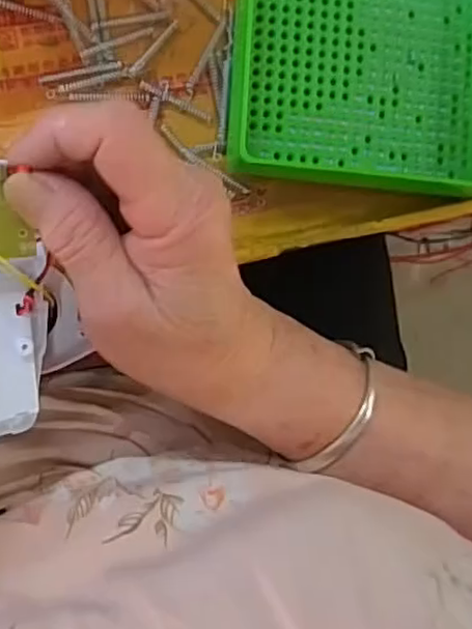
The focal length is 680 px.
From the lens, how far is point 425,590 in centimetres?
22.3

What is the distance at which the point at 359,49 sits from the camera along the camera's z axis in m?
0.361

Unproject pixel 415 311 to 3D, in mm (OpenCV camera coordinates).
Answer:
(303, -8, 1207)

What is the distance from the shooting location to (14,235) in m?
0.237

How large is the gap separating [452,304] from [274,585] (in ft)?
3.514

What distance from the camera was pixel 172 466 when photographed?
29.6cm

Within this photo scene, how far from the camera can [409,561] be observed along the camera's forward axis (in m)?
0.234

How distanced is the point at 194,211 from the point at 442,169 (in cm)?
20.1

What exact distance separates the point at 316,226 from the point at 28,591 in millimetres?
221

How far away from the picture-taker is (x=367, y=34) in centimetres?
36.1

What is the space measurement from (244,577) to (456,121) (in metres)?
0.272

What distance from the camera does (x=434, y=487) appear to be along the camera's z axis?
31.2cm

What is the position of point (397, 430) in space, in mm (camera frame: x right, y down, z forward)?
(68, 49, 301)

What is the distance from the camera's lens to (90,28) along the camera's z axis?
12.98 inches

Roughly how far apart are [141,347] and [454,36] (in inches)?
10.19

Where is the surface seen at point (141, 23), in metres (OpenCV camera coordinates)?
(-0.049, -0.149, 0.337)

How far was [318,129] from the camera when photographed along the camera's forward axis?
354 mm
